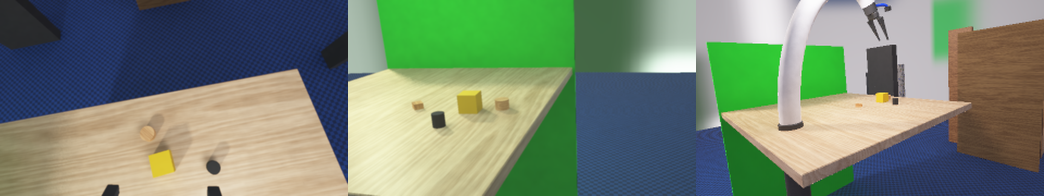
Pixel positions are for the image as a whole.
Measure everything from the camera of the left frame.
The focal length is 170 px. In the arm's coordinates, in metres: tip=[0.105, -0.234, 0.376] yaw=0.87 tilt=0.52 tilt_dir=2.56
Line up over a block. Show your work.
Block: pixel (162, 163)
Spot straight below the gripper: (181, 164)
Offset right in the picture ~ -0.044 m
Offset up in the picture ~ 0.004 m
Picture right, in the arm's axes = (cos(yaw), sin(yaw)) = (cos(0.87), sin(0.87)) = (0.645, 0.764)
Picture up, in the arm's axes = (-sin(yaw), cos(yaw)) = (-0.764, 0.645)
Move = offset right * picture right + offset up * picture up = -0.044 * (0.645, 0.764) + 0.004 * (-0.764, 0.645) = (-0.031, -0.031) m
New position = tip + move = (0.105, -0.234) + (-0.031, -0.031) = (0.074, -0.265) m
Length of the move = sqrt((-0.031)**2 + (-0.031)**2) = 0.044 m
Lined up to begin with (within 0.02 m)? 0.044 >= 0.02, so no
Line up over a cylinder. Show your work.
Cylinder: pixel (213, 167)
Spot straight below the gripper: (181, 164)
Offset right in the picture ~ 0.078 m
Offset up in the picture ~ -0.004 m
Picture right, in the arm's axes = (cos(yaw), sin(yaw)) = (cos(0.87), sin(0.87)) = (0.645, 0.764)
Picture up, in the arm's axes = (-sin(yaw), cos(yaw)) = (-0.764, 0.645)
Move = offset right * picture right + offset up * picture up = 0.078 * (0.645, 0.764) + (-0.004) * (-0.764, 0.645) = (0.053, 0.057) m
New position = tip + move = (0.105, -0.234) + (0.053, 0.057) = (0.158, -0.177) m
Length of the move = sqrt(0.053**2 + 0.057**2) = 0.078 m
Lined up to begin with (within 0.02 m)? 0.078 >= 0.02, so no
